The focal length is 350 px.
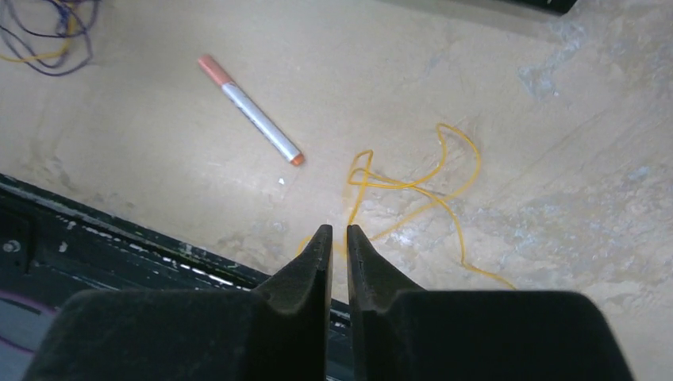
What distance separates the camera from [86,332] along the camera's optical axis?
32mm

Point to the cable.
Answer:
[413, 186]

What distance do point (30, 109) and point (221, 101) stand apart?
0.201m

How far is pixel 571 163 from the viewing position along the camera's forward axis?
0.921 feet

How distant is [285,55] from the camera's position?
29.0cm

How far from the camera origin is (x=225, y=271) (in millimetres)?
351

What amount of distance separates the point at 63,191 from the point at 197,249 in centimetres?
15.4

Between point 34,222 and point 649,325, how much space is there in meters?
0.613

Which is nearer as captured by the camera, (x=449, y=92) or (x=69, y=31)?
(x=449, y=92)

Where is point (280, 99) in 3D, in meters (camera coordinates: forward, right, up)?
(0.300, -0.054, 0.084)

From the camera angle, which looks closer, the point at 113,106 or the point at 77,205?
the point at 113,106

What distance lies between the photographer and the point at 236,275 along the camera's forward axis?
350mm

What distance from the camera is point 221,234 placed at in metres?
0.342

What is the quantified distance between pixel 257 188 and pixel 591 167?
28.8cm

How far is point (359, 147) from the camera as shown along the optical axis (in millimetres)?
302

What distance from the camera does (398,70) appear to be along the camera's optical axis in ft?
0.922

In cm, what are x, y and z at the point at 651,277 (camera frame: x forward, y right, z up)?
(29.5, 26.8, -7.0)

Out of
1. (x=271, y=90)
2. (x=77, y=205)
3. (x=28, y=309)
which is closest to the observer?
(x=271, y=90)
